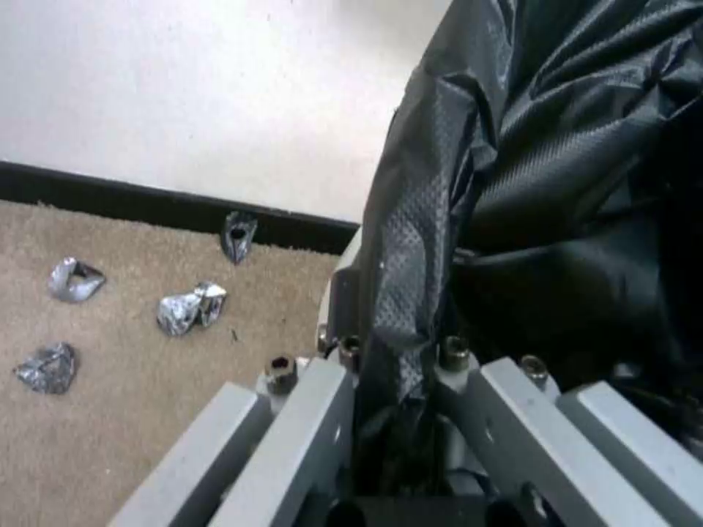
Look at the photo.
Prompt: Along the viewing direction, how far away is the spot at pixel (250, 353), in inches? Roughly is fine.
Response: 19 in

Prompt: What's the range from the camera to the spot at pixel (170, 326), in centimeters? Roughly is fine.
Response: 48 cm

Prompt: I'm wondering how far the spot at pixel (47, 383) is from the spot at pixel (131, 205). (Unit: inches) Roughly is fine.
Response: 9 in

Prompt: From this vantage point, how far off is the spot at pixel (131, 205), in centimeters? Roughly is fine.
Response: 55 cm

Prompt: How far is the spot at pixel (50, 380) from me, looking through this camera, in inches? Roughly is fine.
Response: 17 in

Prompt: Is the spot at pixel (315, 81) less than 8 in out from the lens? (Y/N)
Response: N

